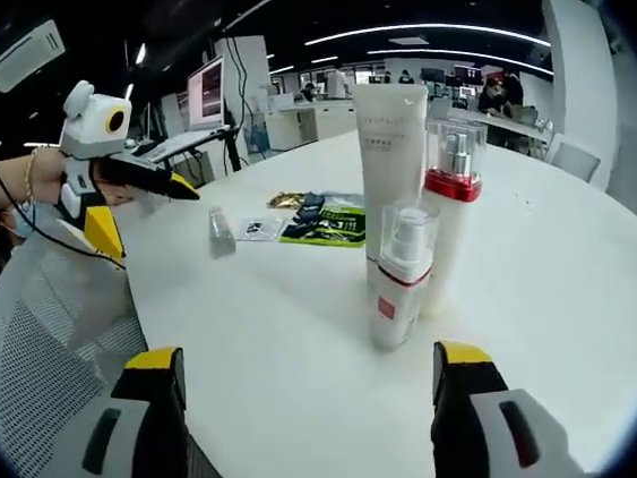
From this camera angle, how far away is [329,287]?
24.9 centimetres

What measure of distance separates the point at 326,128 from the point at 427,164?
3.05m

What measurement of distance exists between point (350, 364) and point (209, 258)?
241 mm

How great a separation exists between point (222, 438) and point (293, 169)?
580 millimetres

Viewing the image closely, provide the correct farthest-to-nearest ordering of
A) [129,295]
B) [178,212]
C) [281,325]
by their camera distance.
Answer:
[178,212], [129,295], [281,325]

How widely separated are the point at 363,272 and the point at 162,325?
24.0 centimetres

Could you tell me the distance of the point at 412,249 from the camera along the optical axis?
0.12 m

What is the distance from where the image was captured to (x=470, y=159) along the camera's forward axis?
12.1 centimetres

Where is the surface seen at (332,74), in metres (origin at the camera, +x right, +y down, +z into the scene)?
(0.320, -3.438, 4.136)

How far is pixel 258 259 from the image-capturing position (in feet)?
0.99

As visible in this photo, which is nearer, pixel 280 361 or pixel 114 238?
pixel 114 238

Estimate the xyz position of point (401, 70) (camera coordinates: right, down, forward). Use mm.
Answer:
(2013, -4012, 4434)

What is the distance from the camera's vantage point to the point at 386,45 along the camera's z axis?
4.12 metres

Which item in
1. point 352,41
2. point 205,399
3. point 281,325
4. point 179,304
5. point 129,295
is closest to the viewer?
point 205,399

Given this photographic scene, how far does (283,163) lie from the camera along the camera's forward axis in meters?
0.65

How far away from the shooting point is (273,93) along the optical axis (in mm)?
3628

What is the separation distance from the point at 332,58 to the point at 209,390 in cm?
631.0

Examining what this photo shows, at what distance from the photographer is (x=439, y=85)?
4.04 meters

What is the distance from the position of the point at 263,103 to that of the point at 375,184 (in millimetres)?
4238

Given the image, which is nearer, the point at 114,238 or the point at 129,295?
the point at 114,238

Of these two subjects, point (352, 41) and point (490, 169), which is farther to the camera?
point (352, 41)

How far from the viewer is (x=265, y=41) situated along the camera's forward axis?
12.673 feet

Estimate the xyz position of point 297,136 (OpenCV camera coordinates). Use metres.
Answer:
(-0.345, -1.707, 3.718)
